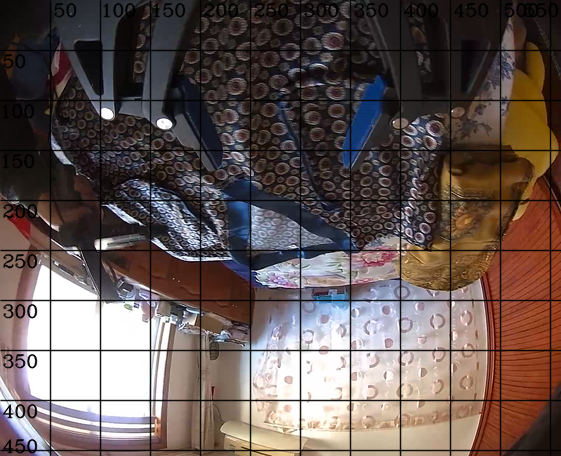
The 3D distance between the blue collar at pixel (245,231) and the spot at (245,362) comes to 220.6cm.
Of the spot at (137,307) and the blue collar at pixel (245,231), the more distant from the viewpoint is the spot at (137,307).
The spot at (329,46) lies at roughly 12.9cm from the camera.
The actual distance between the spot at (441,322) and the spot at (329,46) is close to 217.9cm.
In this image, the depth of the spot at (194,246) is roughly 43.3cm.
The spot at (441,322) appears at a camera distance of 140.3cm.
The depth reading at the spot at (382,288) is 185.1cm.
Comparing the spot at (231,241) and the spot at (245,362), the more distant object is the spot at (245,362).
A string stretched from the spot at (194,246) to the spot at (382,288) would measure 192.1cm.
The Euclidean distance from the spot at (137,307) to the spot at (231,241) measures 155.5cm.
